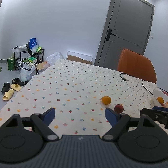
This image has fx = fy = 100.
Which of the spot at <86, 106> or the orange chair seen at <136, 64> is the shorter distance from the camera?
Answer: The spot at <86, 106>
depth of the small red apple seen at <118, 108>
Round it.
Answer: 23 centimeters
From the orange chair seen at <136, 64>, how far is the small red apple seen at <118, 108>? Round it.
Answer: 65 centimeters
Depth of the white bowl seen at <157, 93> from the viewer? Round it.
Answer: 36 centimeters
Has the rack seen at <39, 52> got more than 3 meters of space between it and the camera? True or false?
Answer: False
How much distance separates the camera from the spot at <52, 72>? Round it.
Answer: 35 centimeters
